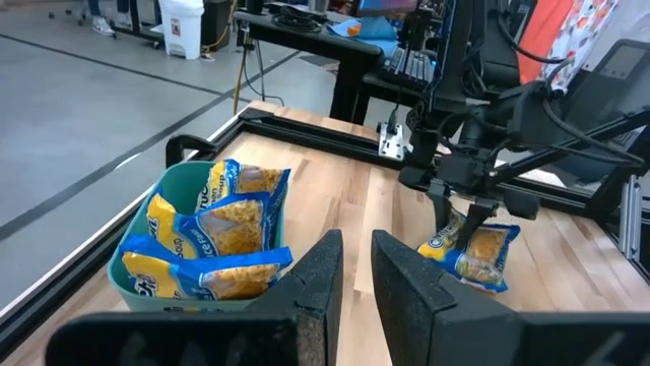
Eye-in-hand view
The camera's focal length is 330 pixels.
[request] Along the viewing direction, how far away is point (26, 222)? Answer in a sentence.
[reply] Point (26, 222) sits about 1.5 m away.
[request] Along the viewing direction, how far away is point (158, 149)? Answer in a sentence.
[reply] Point (158, 149) sits about 2.1 m away.
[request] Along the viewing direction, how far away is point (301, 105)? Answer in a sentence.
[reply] Point (301, 105) sits about 3.1 m away.
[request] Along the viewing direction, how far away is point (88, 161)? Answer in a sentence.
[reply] Point (88, 161) sits about 1.9 m away.
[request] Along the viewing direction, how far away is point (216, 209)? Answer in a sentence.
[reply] Point (216, 209) sits about 0.3 m away.
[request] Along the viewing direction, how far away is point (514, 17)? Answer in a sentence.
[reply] Point (514, 17) sits about 0.5 m away.
